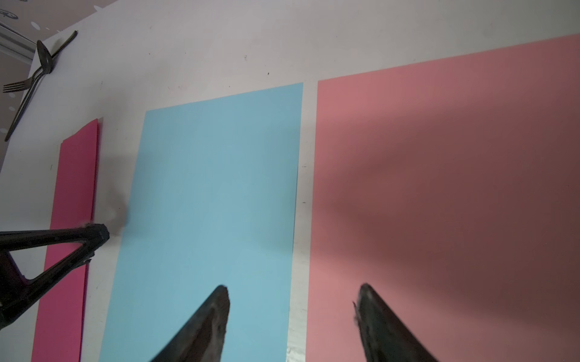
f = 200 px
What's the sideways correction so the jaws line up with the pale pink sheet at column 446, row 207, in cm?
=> right 9.2
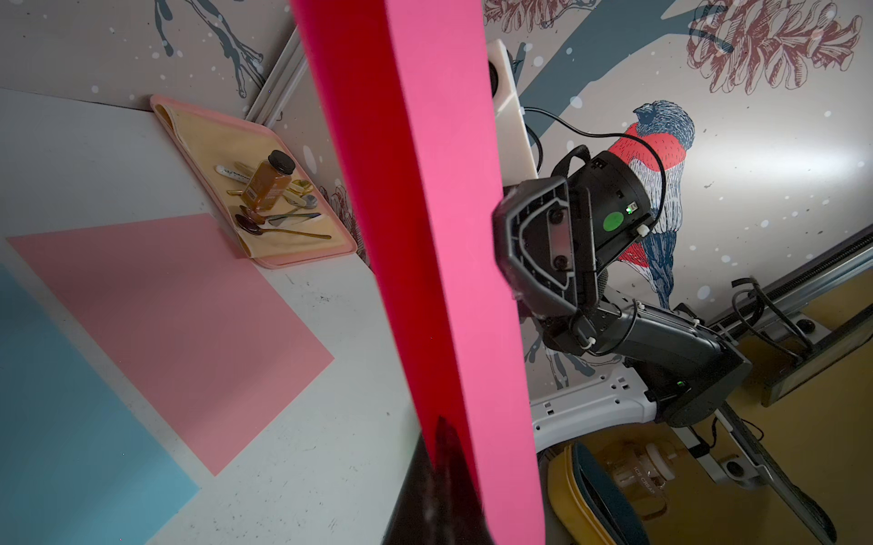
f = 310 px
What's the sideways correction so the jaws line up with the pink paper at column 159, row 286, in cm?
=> left 33.2
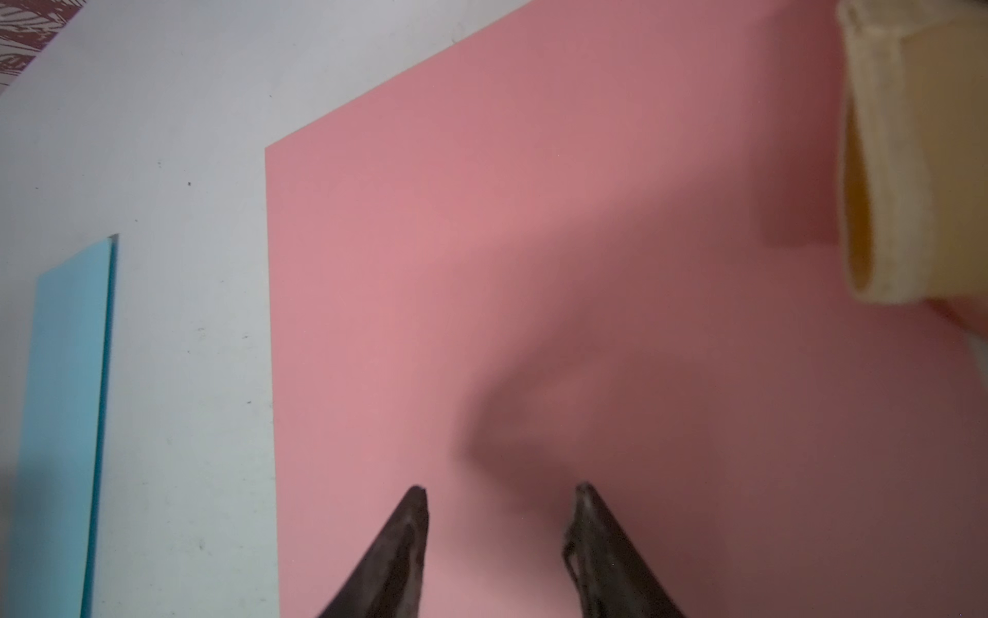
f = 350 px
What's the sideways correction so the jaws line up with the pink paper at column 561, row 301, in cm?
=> right 1.5
